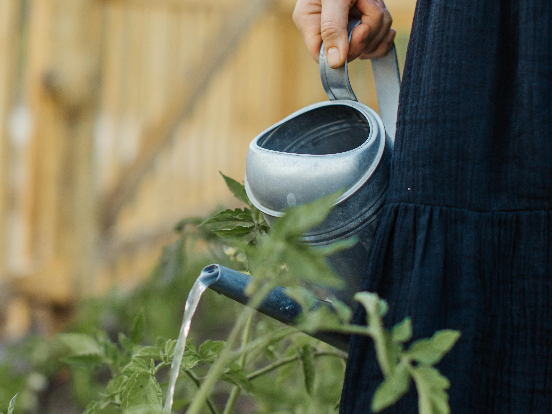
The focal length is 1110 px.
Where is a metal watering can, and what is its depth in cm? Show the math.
Location: (326, 168)
Opposite edges: (271, 313), (358, 21)
Size in pixels = sqrt((358 - 271)**2 + (313 - 21)**2) = 305 px
Actual size ~ 25.3 cm
Depth = focal length * actual size / size in pixels = 1110 * 25.3 / 305 = 92.1 cm
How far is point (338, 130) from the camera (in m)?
1.017
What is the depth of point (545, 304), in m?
0.864
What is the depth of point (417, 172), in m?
0.901
